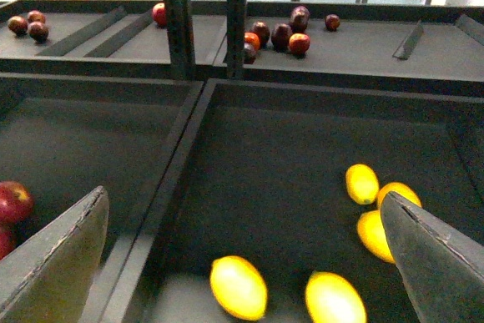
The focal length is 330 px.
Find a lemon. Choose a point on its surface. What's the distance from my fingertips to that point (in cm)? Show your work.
Where the fingertips would meet: pixel (243, 201), depth ≈ 10.0 cm
Lemon: pixel (238, 285), depth ≈ 43.6 cm
Forward = object depth - fingertip depth = 43.6 - 10.0 = 33.6 cm
Right of the fingertips ≈ 2.0 cm
Down from the fingertips ≈ 18.6 cm
Straight-line distance = √(forward² + right² + down²) = √(33.6² + 2.0² + 18.6²) = 38.5 cm
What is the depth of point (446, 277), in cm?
7.5
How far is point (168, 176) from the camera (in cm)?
58.7
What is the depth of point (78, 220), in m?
0.08
